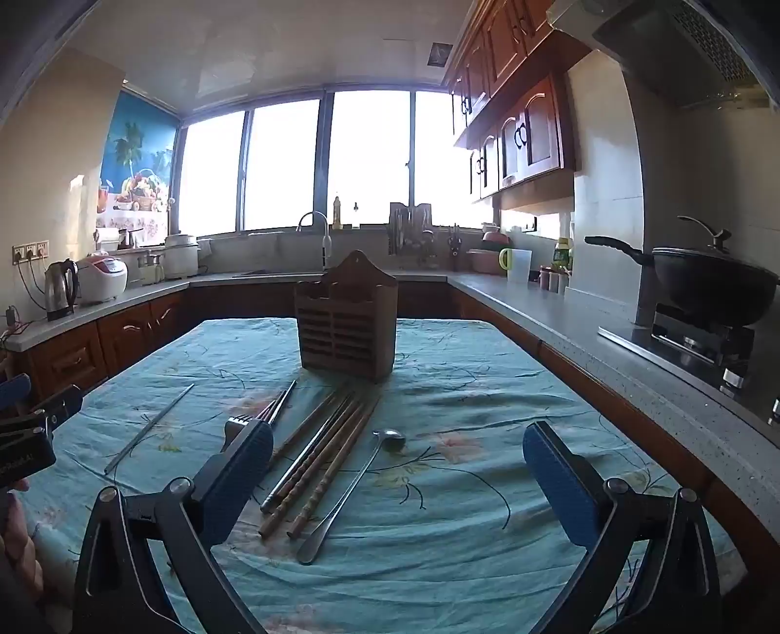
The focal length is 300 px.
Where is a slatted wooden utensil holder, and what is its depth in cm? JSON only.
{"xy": [345, 313], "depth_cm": 42.2}
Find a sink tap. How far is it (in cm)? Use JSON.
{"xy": [326, 238], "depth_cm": 177.6}
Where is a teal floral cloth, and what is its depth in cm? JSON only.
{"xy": [448, 538], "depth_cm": 17.7}
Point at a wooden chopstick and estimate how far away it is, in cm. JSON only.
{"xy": [296, 529], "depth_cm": 17.6}
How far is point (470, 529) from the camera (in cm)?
18.2
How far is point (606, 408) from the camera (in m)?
0.339
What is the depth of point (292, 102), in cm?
174.6
